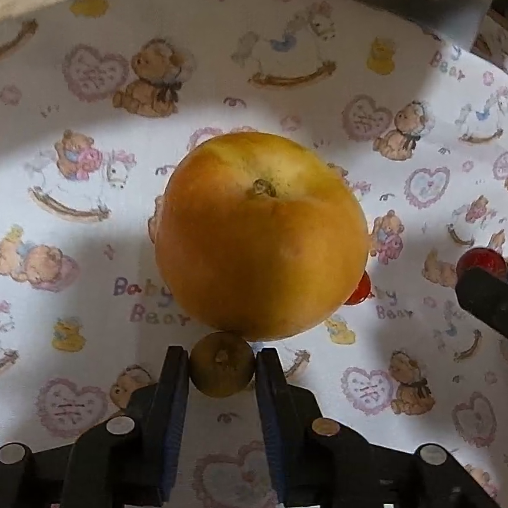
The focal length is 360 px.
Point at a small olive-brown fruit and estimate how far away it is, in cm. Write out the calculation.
Location: (223, 364)
Edge pixels: (221, 331), (223, 397)
Apparent size = √((223 - 221)² + (397 - 331)²) = 66 px
True size ≈ 2.3 cm
Distance from the camera = focal length · true size / apparent size = 360 · 2.3 / 66 = 12.5 cm
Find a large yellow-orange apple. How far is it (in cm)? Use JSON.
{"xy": [261, 234], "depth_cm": 10.8}
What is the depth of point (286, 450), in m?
0.071
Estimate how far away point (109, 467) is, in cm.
6.1
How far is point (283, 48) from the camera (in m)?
0.135
